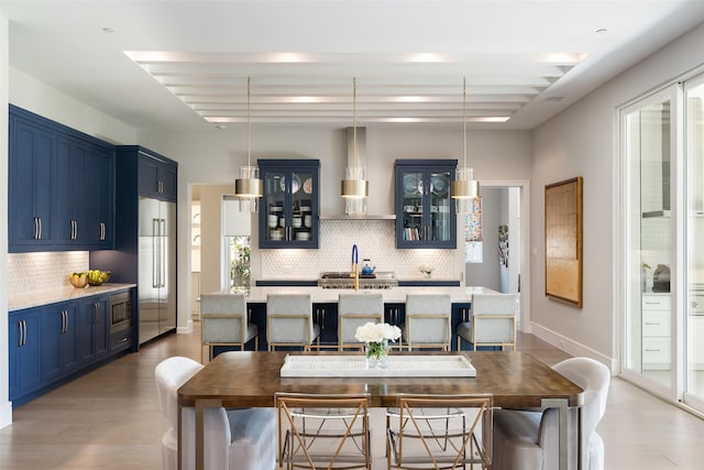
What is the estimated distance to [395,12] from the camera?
13.3 ft

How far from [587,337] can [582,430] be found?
4.11 meters

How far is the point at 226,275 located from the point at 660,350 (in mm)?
7024

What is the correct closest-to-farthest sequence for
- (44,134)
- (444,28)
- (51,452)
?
(51,452), (444,28), (44,134)

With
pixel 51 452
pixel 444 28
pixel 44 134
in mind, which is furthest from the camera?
pixel 44 134

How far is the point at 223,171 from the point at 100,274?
2612mm

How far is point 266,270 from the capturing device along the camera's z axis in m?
8.29

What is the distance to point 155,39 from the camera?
4.57 m

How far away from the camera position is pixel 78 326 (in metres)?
5.50

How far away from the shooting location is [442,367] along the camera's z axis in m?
2.87

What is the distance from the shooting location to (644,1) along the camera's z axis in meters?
3.80

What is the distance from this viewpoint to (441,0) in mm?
3818

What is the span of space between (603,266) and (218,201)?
20.6 feet

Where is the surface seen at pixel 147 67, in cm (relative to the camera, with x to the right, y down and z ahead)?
(-197, -162, 535)

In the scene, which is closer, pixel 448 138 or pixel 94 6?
pixel 94 6

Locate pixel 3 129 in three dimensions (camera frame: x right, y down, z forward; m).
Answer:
(-2.59, -0.79, 4.12)

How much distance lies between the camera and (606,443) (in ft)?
12.2

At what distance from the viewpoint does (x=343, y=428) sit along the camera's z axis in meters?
3.85

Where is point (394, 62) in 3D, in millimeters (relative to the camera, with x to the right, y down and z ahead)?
(391, -1594, 5102)

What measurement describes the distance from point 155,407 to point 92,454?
1.00 meters

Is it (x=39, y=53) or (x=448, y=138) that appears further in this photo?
(x=448, y=138)

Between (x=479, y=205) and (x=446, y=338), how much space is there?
7160 millimetres
